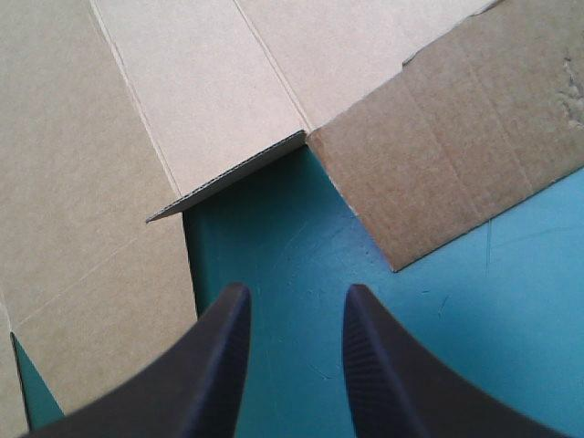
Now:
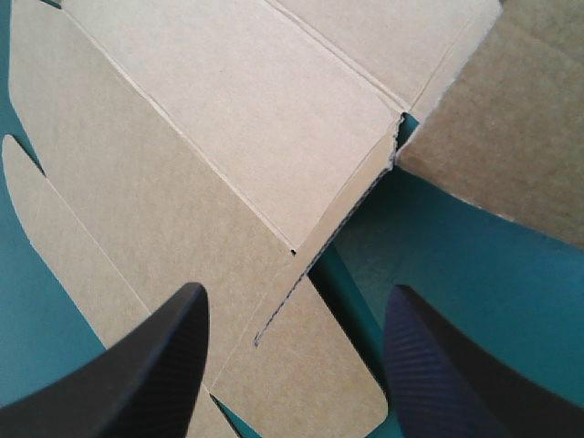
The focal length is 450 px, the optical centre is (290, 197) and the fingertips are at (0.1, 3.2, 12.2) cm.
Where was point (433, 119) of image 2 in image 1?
[340, 118]
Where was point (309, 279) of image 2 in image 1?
[183, 227]
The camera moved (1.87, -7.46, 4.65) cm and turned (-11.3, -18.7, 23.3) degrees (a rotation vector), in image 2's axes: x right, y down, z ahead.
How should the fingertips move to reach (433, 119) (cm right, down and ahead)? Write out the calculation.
Match in image 1: (340, 118)
Lens distortion: small
With the camera's turn undone = (340, 118) rotated by (11.3, 18.7, -23.3) degrees = (442, -36)
Parallax in y = -36 - 119 = -155 px
Pixels from centre = -36 - 197 = -233 px
Depth = (focal length · move down - pixels from centre · move ahead) / parallax = (450 · (-7.46) - (-233) · 4.65) / (-155) = (-3357 - (-1083.45)) / (-155) = -2273.55 / (-155) = 14.7 cm
Right of the camera = (x - centre x) · depth / focal length = (433 - 290) · 14.7 / 450 = 4.7 cm
Down from the camera = (y - centre y) · depth / focal length = (119 - 197) · 14.7 / 450 = -2.5 cm
From the fingertips = (right, down, depth) - fingertips = (4.7, -2.5, 14.7) - (0.1, 3.2, 12.2) = (4.6, -5.7, 2.5) cm
Would closing now pinch that exact spot? no
